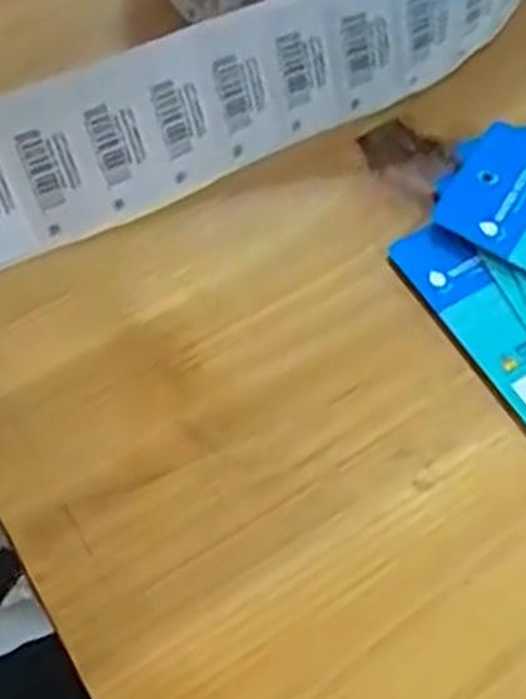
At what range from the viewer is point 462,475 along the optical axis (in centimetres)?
27.1

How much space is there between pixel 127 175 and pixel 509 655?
169 millimetres

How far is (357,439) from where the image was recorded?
274 mm

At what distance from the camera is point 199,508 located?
0.861 feet

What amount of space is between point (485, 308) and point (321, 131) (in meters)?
0.080

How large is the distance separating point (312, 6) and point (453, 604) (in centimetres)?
17.6

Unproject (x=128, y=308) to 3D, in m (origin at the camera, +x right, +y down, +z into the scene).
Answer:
(-0.040, -0.012, 0.287)

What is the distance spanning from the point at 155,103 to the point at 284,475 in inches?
4.58

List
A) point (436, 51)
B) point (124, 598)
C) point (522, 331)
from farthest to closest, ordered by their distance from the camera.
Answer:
1. point (436, 51)
2. point (522, 331)
3. point (124, 598)

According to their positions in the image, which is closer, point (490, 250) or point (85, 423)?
point (85, 423)

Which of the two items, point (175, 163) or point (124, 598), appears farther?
point (175, 163)

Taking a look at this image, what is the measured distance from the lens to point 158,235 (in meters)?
0.299

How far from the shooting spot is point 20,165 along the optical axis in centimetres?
28.3

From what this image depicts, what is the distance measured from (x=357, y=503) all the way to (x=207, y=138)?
0.396 ft

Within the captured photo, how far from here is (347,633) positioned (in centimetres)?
25.3

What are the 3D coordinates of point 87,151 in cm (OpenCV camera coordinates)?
(-5.3, -6.0, 28.7)

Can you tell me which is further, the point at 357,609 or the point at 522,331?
the point at 522,331

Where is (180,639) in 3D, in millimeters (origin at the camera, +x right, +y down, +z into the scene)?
(-21, 72, 248)

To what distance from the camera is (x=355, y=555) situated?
260 mm

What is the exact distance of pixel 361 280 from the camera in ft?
0.971

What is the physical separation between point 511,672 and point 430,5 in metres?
0.194

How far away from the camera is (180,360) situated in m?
0.280

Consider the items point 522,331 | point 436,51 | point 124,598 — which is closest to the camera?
point 124,598
